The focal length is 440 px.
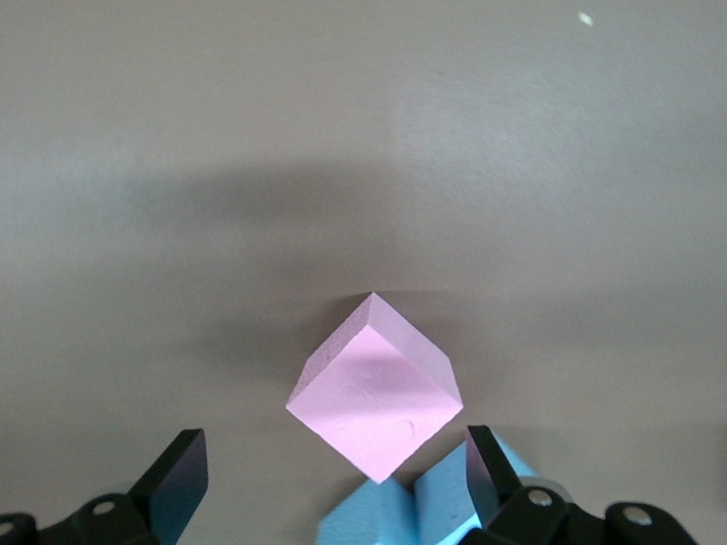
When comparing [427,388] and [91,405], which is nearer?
[427,388]

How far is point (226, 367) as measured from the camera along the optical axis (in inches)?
10.82

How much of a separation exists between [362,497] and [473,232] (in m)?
0.18

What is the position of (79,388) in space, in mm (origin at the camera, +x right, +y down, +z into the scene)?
(-184, 75, 284)

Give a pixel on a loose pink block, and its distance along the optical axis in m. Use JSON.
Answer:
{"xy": [377, 392], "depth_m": 0.210}

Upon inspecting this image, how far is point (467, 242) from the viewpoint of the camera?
25.0 centimetres

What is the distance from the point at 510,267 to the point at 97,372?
0.867 ft

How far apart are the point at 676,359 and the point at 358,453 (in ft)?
0.64

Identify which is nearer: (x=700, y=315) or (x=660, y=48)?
(x=660, y=48)

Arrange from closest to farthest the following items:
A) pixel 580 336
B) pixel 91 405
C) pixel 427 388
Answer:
1. pixel 427 388
2. pixel 580 336
3. pixel 91 405

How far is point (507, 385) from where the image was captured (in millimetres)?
268

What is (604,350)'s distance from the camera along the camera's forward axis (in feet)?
0.85

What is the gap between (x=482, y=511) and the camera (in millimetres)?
127

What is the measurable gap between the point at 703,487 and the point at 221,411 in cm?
31.0

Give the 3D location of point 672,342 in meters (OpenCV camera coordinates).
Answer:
(0.182, 0.041, 0.256)

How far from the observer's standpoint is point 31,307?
27.3cm

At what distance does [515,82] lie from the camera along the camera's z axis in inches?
9.05

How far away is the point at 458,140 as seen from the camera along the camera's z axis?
23.8cm
